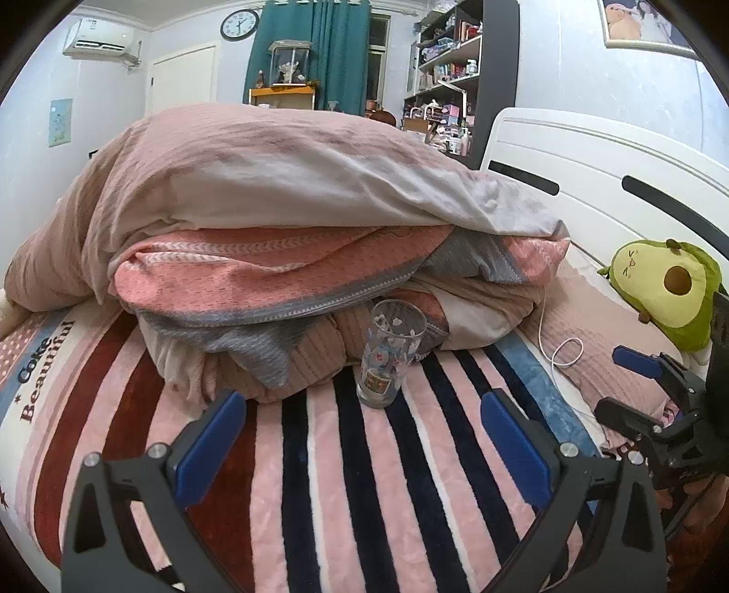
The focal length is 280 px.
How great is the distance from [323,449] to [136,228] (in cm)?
37.0

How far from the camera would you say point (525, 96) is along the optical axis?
104.1 cm

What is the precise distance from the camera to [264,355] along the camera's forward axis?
27.1 cm

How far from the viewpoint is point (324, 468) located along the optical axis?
0.28 meters

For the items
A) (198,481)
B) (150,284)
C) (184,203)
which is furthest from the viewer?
(184,203)

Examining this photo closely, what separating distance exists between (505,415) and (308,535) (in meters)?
0.25

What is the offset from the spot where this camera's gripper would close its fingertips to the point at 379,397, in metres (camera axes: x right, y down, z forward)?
(0.020, 0.080, 0.215)

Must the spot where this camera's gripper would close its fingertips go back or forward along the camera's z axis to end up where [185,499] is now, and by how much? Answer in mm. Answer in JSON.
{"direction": "back", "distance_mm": 76}

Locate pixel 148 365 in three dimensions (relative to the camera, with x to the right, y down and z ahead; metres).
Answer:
(-0.348, 0.092, 0.347)

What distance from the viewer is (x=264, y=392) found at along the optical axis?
0.33 meters

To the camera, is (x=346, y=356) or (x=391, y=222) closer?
(x=391, y=222)

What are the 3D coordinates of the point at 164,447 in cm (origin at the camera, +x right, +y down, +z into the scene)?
(-6.3, 4.4, 6.3)

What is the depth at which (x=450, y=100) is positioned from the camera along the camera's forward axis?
1689 mm

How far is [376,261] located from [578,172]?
37.77 inches

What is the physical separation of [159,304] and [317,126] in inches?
10.46

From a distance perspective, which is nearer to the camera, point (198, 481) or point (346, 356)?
point (198, 481)

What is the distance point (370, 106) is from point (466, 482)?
3.23 m

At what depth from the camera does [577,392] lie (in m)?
0.37

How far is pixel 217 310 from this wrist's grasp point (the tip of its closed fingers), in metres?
0.19

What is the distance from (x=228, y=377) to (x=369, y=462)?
18.9 cm

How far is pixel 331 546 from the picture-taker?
0.20 meters

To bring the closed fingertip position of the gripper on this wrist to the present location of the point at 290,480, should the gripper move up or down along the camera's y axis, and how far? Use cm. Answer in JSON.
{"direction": "down", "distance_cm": 15.3}

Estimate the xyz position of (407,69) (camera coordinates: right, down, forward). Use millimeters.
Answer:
(469, -2569, 2163)

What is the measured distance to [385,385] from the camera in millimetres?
335

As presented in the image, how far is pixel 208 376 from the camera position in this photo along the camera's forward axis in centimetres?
26.7

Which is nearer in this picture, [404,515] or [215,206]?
[404,515]

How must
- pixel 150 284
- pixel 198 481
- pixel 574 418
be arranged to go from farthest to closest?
pixel 574 418 → pixel 150 284 → pixel 198 481
